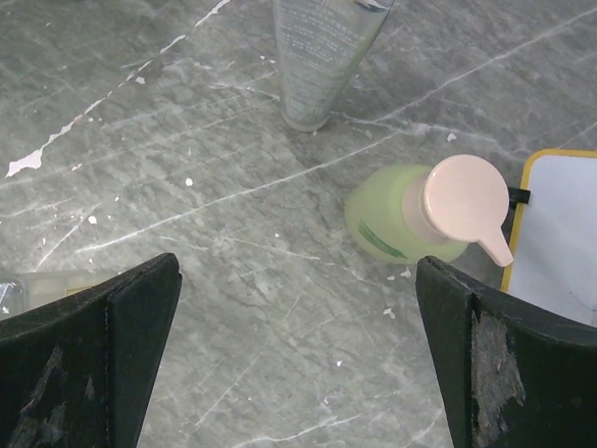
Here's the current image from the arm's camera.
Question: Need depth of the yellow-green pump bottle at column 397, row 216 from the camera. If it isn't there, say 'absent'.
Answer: 0.257 m

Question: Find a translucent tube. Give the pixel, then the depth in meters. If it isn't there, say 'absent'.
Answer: column 315, row 53, 0.264 m

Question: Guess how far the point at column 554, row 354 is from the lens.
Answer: 0.067 m

